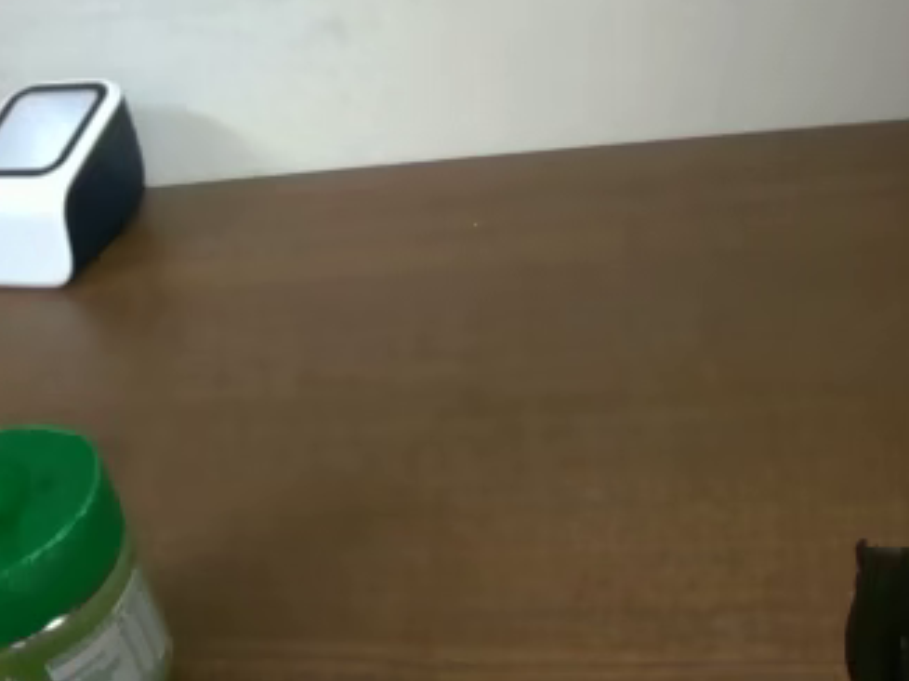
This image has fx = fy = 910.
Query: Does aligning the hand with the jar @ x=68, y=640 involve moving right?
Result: no
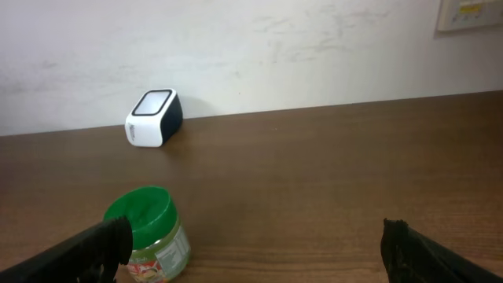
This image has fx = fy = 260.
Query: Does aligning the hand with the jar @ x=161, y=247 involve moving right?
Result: no
